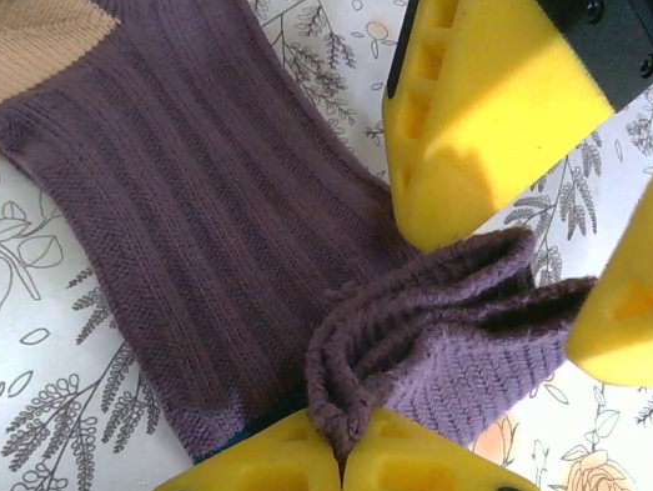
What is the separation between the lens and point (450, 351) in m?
0.091

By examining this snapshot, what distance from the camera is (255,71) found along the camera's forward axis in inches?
6.05

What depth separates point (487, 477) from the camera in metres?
0.063

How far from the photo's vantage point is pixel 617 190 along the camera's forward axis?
0.190 metres

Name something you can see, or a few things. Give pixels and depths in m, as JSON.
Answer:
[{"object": "purple sock", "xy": [180, 209], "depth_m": 0.127}]

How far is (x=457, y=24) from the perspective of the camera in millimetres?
100

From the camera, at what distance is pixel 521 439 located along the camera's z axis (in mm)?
132

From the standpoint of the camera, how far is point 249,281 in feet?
0.404

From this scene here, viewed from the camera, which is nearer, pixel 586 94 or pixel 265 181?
pixel 586 94

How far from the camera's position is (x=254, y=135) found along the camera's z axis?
0.145m

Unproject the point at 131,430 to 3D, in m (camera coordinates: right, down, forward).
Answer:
(-0.043, 0.041, 0.105)

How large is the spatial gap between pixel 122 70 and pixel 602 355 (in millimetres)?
138

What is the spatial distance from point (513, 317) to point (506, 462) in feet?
0.194

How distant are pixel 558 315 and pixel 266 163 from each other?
0.088 metres

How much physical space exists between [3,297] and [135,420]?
0.041 meters

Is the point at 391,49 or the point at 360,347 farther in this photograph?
the point at 391,49

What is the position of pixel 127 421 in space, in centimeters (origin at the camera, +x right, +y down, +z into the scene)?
(-4.4, 3.9, 10.6)

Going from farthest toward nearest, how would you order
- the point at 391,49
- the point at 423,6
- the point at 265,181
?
the point at 391,49 → the point at 265,181 → the point at 423,6
